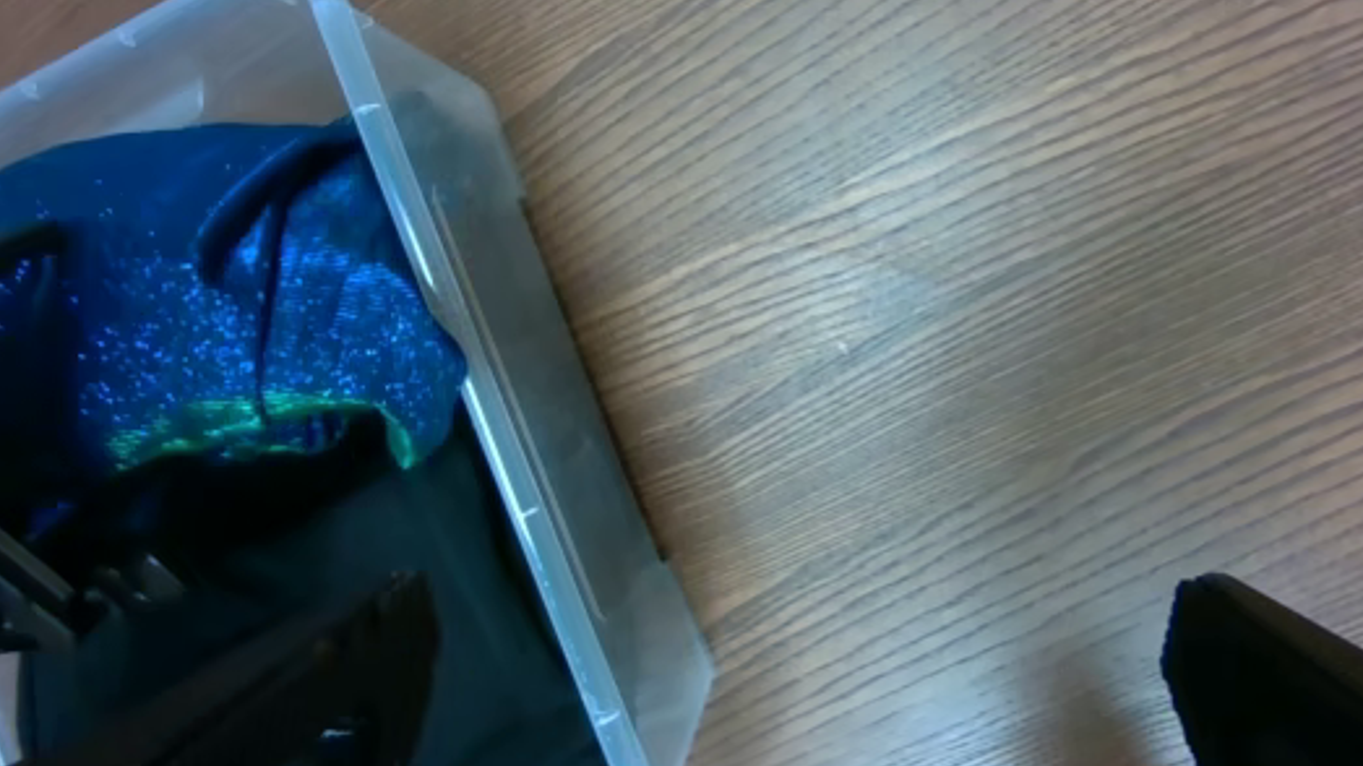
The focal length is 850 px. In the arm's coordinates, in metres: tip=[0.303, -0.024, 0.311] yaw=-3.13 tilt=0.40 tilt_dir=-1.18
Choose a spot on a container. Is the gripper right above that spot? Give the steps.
Container: pixel (254, 50)
Where the gripper would land: (903, 339)
Gap right in the image ~ -0.273 m
Gap up in the image ~ 0.126 m
Image right, in the arm's axes = (cos(yaw), sin(yaw)) = (cos(-3.13), sin(-3.13)) = (-1.000, -0.012)
Image up, in the arm's axes = (-sin(yaw), cos(yaw)) = (0.012, -1.000)
Move = gap right * image right + gap up * image up = -0.273 * (-1.000, -0.012) + 0.126 * (0.012, -1.000) = (0.275, -0.123) m
New position = tip + move = (0.303, -0.024) + (0.275, -0.123) = (0.578, -0.147) m
Distance to move = sqrt(0.275**2 + (-0.123)**2) = 0.301 m
Lined up (within 0.02 m)? 0.301 >= 0.02, so no
